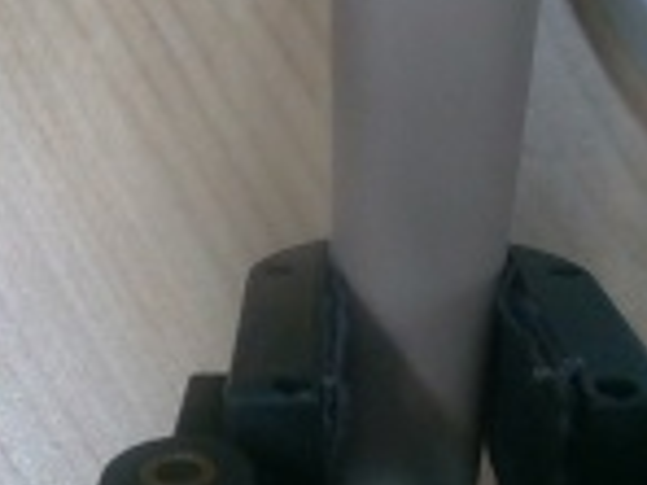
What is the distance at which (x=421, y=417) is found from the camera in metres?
0.090

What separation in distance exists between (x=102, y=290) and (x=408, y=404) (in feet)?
0.203

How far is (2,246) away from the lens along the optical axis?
0.136 metres

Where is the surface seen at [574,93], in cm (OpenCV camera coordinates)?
(3.7, -2.2, 14.2)

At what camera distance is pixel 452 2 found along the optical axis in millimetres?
77

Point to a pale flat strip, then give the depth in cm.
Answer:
(417,85), 8.0 cm

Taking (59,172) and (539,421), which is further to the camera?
(59,172)

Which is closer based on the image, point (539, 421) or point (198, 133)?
point (539, 421)

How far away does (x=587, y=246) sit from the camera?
139 millimetres

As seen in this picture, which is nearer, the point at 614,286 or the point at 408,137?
the point at 408,137

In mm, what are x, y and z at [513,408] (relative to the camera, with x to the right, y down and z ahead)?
(17, 15, 87)

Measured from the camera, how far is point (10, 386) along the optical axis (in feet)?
0.440

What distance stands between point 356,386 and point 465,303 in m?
0.013

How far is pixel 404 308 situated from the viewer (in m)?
0.086

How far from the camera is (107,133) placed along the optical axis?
0.139m

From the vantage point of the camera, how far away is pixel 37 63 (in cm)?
14.0

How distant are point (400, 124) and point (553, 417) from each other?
0.027 meters
